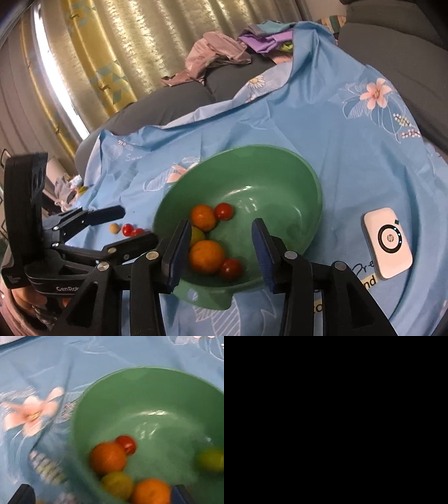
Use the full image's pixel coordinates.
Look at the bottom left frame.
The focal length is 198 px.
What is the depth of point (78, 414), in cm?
20.5
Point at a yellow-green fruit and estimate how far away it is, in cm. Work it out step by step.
Pixel: (117, 485)
Opposite edges: (105, 475), (132, 493)
Size in pixels = √((132 - 105)² + (493 - 475)²) = 32 px
Physical size ≈ 3.2 cm
Depth = focal length × physical size / size in pixels = 198 × 3.2 / 32 = 19.8 cm
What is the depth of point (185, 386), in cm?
25.4
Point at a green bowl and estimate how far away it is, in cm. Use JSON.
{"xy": [156, 391], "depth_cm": 27.1}
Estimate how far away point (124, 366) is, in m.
0.39
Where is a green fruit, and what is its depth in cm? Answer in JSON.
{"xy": [211, 460], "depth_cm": 21.1}
